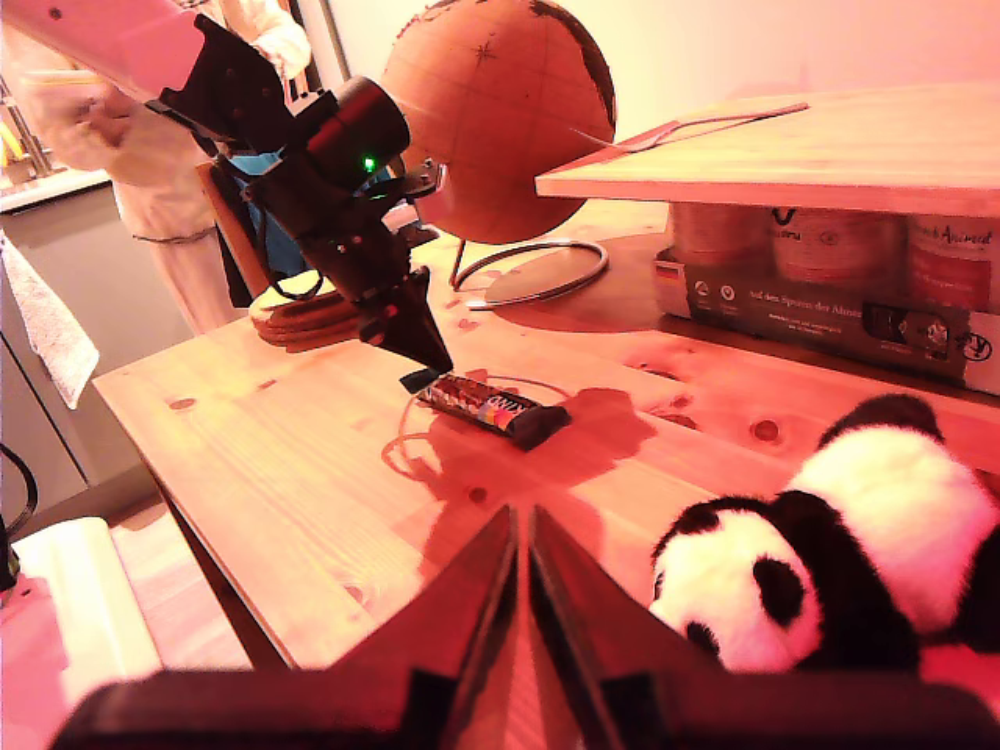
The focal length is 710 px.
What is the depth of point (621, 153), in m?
0.656
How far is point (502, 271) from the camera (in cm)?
88.0
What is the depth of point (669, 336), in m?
0.620
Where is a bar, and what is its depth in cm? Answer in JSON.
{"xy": [491, 410], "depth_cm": 52.8}
